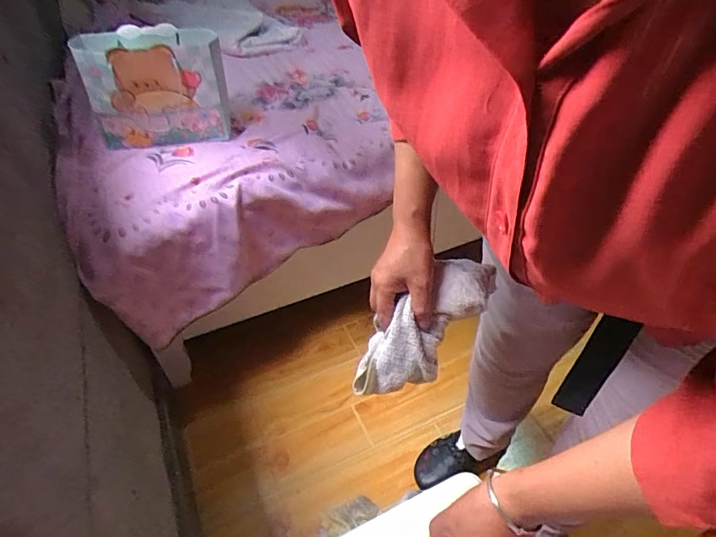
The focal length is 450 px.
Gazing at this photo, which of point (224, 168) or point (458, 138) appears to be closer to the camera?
point (458, 138)

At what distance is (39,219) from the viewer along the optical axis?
61.5 cm

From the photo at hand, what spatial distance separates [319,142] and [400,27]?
71.6 centimetres

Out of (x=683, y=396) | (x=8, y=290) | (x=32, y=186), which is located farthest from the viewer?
(x=32, y=186)

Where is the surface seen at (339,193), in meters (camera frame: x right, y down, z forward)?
(-0.037, -0.152, 0.915)

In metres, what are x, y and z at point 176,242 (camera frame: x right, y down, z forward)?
(-0.315, -0.046, 0.779)

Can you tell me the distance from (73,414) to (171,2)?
158.7 cm

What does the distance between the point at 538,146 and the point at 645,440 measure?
0.723ft

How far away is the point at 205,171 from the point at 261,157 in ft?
0.36

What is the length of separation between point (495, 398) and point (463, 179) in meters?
0.66

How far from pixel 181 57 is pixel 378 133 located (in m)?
0.42

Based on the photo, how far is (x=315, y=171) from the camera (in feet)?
2.96

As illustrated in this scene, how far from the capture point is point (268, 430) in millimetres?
1059

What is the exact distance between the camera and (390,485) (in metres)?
0.97

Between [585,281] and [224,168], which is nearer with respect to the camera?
[585,281]

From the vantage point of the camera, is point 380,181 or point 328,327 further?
point 328,327

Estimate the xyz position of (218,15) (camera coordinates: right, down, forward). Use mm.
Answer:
(-518, -938, 1659)

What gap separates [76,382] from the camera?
1.914 feet

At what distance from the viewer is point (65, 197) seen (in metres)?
0.73

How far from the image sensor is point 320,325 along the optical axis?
1293 millimetres

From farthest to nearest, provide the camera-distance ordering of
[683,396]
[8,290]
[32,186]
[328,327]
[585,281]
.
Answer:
[328,327]
[32,186]
[8,290]
[683,396]
[585,281]

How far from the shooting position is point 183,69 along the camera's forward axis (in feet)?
2.60

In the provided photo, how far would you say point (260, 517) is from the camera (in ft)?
3.14
